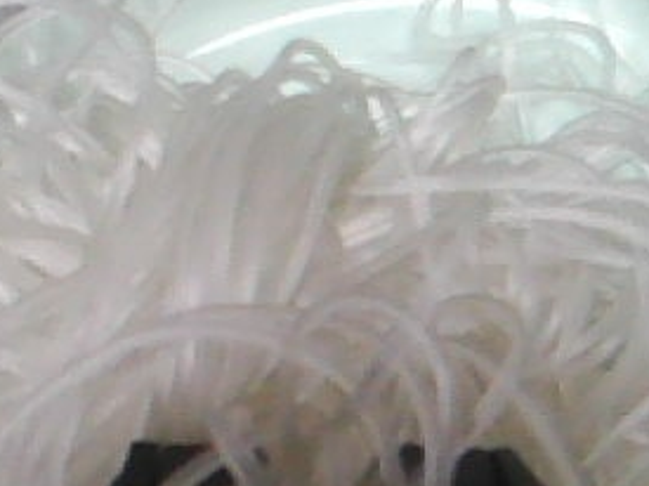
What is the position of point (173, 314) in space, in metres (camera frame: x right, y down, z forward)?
(-0.016, 0.008, 0.124)

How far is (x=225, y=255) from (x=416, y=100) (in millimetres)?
55

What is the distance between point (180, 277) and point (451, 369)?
0.107 ft

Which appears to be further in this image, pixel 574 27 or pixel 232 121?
pixel 574 27

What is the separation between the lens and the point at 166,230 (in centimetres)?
13.6

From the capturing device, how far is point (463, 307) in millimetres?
133

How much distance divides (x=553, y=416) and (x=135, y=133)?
6.7cm

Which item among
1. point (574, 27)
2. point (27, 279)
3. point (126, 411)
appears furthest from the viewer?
point (574, 27)

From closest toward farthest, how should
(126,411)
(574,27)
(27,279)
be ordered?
(126,411) < (27,279) < (574,27)

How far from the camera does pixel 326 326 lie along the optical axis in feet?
0.41

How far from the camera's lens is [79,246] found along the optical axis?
0.15 m

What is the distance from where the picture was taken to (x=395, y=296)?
0.13m

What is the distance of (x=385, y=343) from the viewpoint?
123 mm

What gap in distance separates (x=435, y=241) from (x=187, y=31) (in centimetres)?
8.4

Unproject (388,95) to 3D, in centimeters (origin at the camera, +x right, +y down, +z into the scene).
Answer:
(0.9, -2.2, 17.1)

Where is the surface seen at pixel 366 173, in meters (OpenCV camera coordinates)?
(0.005, -0.009, 0.142)

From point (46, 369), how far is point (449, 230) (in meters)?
0.05

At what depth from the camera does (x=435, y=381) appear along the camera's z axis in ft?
0.40

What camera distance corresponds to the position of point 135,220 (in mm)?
140

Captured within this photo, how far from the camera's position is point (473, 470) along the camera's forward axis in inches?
4.31

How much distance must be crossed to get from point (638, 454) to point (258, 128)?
60 mm
